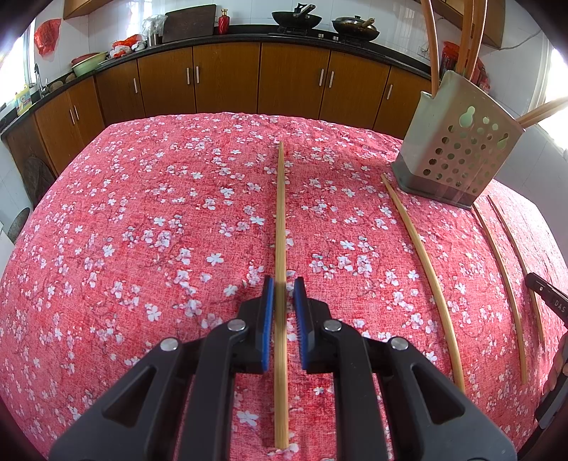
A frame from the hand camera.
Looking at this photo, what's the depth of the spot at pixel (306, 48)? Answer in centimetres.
84.0 centimetres
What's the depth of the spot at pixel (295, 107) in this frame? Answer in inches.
44.5 inches
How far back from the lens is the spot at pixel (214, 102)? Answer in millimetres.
1065 millimetres
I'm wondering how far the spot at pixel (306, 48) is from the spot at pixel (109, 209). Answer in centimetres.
120.0 centimetres
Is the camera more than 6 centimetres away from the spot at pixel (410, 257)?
Yes
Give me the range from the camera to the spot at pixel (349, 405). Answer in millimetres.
42 millimetres
